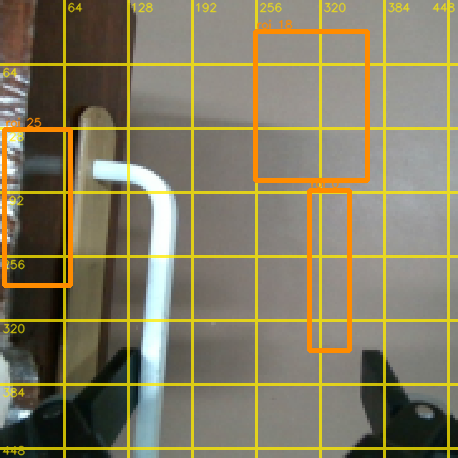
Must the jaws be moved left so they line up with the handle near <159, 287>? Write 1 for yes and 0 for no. 1
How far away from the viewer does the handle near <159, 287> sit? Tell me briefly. Seen from the camera, the handle near <159, 287> lies at a depth of 0.138 metres.
